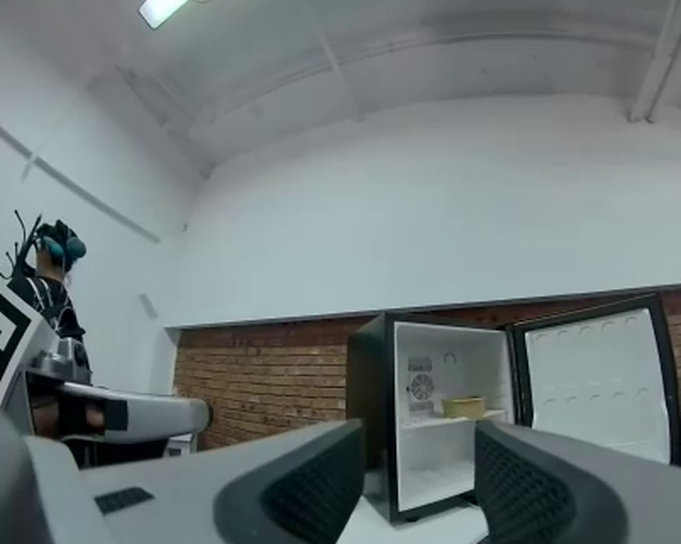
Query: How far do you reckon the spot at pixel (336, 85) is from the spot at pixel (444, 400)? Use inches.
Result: 77.3 in
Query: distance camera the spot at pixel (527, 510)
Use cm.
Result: 4.1 cm
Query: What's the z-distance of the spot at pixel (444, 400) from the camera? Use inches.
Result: 23.7 in
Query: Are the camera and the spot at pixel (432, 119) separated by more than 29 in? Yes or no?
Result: Yes
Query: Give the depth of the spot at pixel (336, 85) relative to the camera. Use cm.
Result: 162.7 cm
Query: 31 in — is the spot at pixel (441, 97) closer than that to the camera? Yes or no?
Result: No
